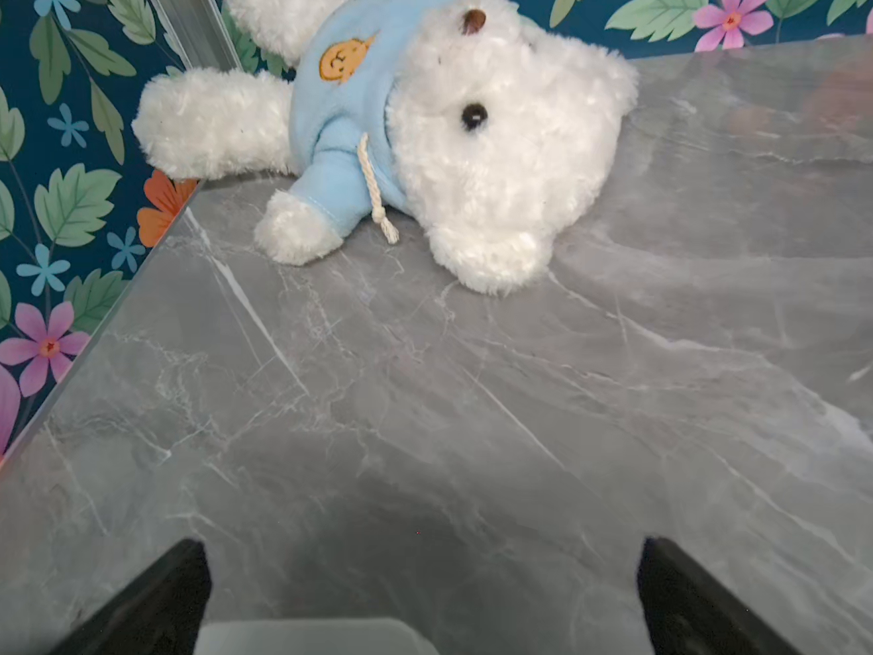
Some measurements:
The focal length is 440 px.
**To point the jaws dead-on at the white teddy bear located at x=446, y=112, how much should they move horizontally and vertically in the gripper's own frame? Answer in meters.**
0.007 m right, 0.071 m up

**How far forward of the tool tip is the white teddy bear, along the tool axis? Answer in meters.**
0.164 m

